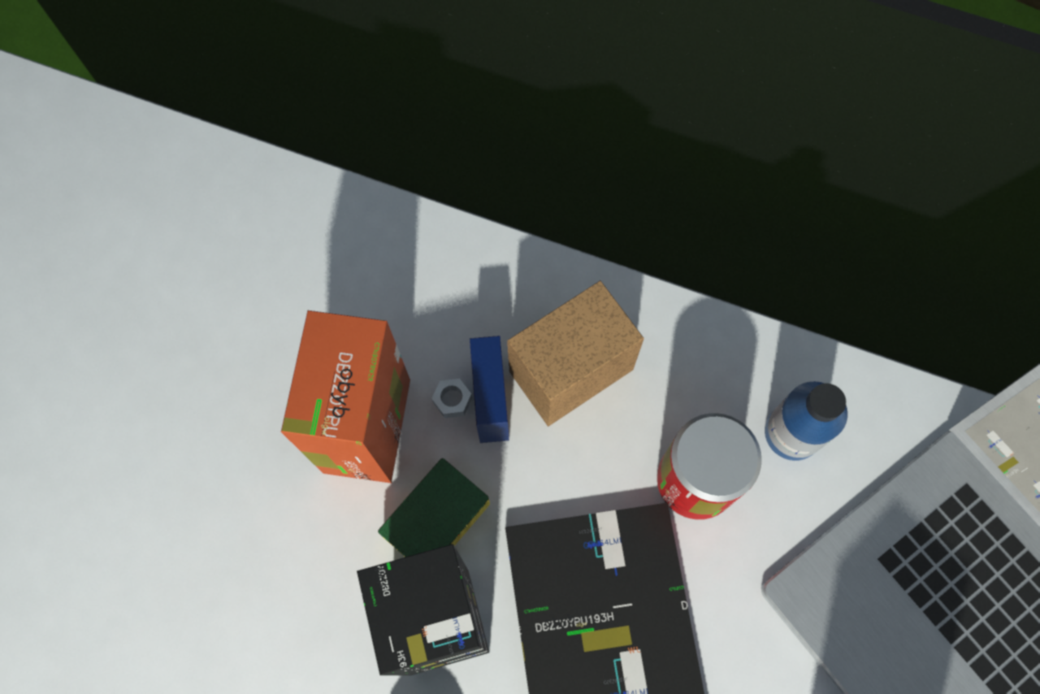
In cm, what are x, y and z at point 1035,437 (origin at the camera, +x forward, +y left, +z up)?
(89.1, -44.9, -7.9)

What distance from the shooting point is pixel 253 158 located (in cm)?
104.6

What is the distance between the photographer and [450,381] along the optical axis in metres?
0.954

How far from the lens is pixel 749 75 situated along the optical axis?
1126mm

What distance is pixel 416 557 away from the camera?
0.726m

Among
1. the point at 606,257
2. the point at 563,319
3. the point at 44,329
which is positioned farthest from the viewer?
the point at 606,257

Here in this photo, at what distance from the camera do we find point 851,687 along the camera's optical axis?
2.867 feet

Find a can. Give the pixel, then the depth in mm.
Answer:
(708, 466), 834 mm

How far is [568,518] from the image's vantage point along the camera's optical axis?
3.004ft

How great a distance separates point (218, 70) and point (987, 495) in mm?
1268

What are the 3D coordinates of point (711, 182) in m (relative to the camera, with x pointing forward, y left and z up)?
(1.370, -0.256, 0.220)

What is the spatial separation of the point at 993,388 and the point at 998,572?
0.820 meters

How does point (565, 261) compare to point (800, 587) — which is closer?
point (800, 587)

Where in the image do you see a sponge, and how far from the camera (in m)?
(435, 512), 0.899 m

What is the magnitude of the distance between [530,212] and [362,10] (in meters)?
0.480

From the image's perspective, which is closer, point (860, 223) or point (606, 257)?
point (860, 223)

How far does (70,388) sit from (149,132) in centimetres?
27.8

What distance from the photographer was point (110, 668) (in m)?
0.895

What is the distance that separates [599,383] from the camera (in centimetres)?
92.7
